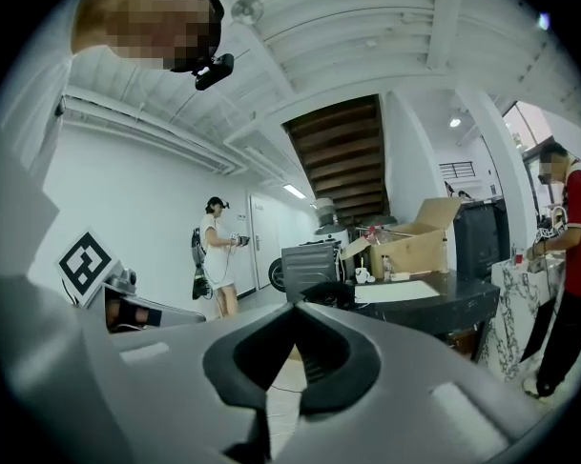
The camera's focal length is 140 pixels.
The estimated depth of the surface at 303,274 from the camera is 1.3 m.
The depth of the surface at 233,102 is 1.2 m.
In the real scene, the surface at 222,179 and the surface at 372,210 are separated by 3.0 m, point to point.
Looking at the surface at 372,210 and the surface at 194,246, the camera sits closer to the surface at 194,246.
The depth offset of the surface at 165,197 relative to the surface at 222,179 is -0.9 m.
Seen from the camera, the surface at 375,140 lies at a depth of 1.7 m.
